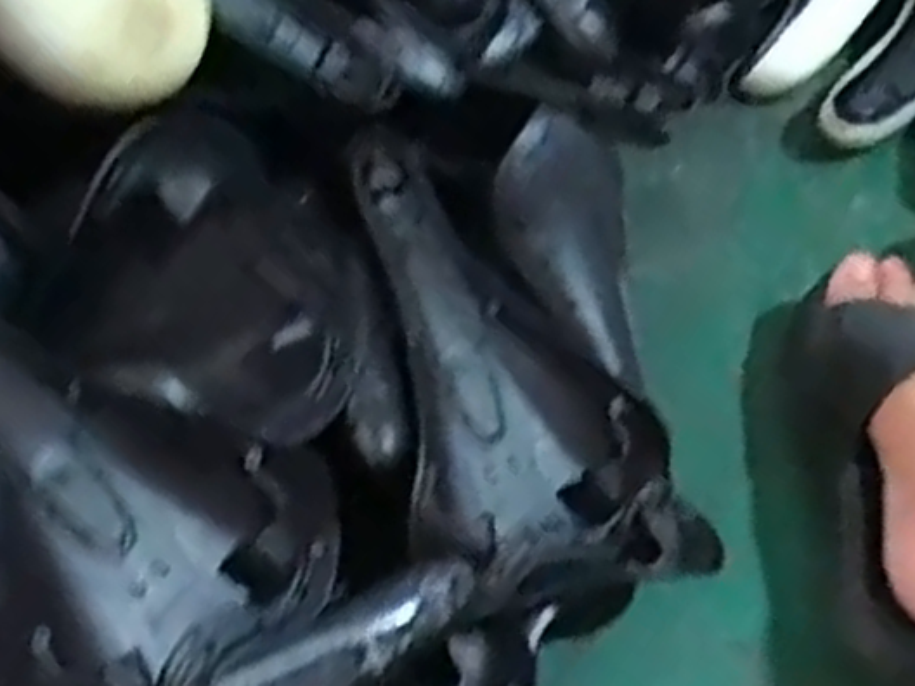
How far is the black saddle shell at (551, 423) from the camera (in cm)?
62.8
